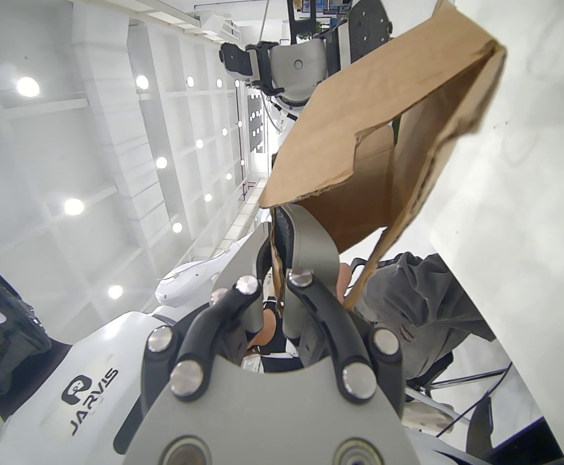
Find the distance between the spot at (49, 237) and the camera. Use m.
3.25

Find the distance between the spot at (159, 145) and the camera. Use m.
4.65

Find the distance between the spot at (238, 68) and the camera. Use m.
0.18

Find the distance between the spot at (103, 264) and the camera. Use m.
3.98

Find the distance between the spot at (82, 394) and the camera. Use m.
0.24

